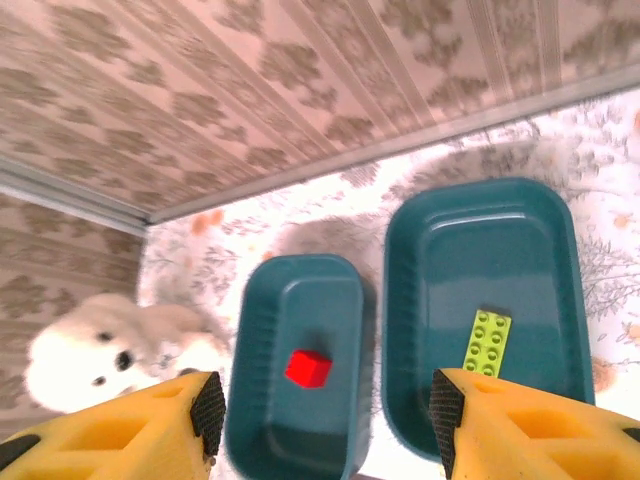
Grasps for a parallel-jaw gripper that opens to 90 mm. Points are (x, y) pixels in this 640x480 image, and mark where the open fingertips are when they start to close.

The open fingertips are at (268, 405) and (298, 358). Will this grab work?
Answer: No

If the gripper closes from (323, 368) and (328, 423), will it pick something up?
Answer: No

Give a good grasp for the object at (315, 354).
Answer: [[310, 343], [317, 394]]

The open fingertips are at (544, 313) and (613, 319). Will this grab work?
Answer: Yes

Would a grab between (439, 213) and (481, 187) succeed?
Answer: No

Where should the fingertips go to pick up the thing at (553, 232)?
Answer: [[555, 293], [595, 286]]

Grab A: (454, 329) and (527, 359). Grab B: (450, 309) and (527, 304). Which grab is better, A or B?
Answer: A

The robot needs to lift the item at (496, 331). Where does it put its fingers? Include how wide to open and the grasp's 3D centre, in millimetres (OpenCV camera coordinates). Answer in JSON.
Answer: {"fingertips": [[461, 332], [519, 350]], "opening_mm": 54, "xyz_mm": [161, 98, 376]}

